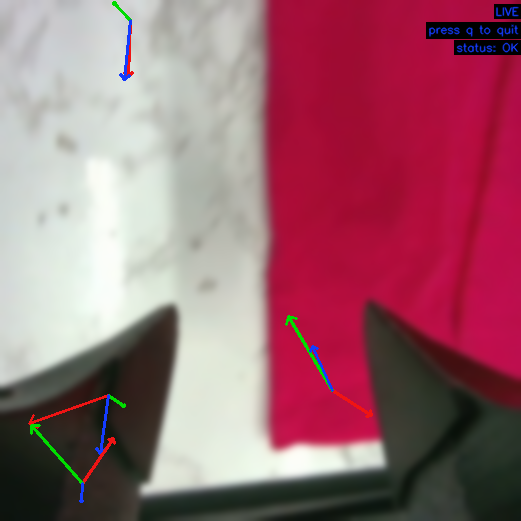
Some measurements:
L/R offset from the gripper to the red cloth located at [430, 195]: Right: 4in.
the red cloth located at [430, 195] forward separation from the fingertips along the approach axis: 4in.
